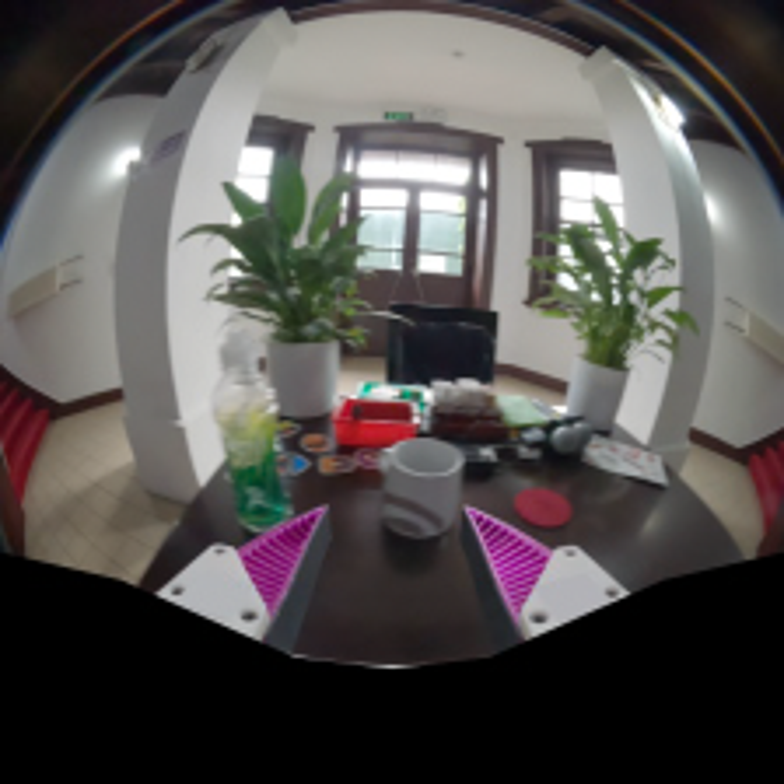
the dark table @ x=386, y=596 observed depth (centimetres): 22.6
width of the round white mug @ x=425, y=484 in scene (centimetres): 7.6
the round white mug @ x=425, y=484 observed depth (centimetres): 27.3
